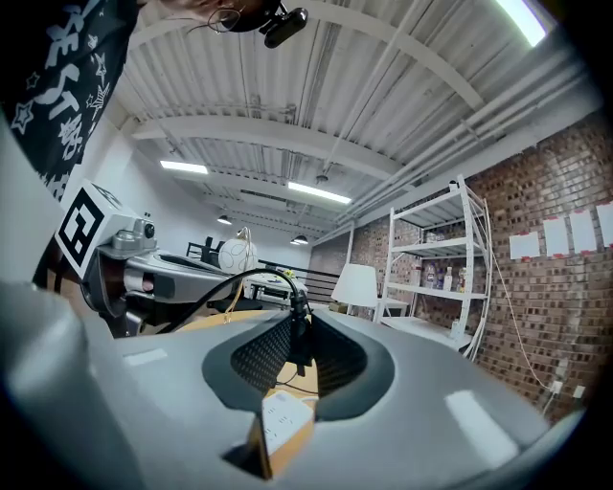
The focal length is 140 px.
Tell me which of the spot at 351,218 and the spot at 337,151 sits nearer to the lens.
spot at 337,151

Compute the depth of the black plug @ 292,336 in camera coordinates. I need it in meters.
0.10

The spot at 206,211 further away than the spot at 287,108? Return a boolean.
true

